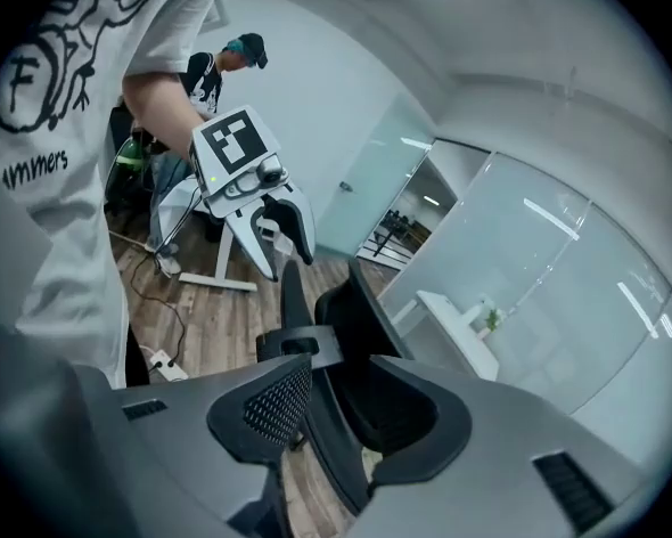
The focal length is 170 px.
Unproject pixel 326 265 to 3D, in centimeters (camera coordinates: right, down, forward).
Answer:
(-13.3, -5.4, 234.2)

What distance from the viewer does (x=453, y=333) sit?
95.8 centimetres

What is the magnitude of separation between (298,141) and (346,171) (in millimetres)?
627

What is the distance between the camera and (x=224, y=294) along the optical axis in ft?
3.682

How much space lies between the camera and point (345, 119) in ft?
4.703

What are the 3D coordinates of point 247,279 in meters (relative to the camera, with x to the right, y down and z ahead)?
(-0.740, 0.092, 1.349)

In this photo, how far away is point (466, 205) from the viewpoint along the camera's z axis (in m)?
1.465

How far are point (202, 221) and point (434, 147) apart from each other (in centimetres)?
307.3

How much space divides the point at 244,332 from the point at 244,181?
1103mm

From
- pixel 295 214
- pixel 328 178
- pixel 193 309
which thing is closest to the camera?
pixel 295 214

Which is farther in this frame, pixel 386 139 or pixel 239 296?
pixel 386 139

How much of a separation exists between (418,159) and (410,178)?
0.288m

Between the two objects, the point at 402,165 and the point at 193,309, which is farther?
the point at 402,165

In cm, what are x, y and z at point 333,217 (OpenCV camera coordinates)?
(-3.7, -67.4, 217.6)

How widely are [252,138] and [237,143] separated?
0.016 meters

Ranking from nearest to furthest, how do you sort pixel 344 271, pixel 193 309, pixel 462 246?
pixel 193 309, pixel 462 246, pixel 344 271

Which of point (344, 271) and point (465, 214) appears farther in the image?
point (344, 271)

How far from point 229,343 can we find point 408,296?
1770 mm

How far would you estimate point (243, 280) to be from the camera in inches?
51.75

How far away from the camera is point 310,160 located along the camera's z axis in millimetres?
1622

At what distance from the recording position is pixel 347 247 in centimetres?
261.6

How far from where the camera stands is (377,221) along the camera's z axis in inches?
97.22

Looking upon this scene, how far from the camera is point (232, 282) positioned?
1.183 meters
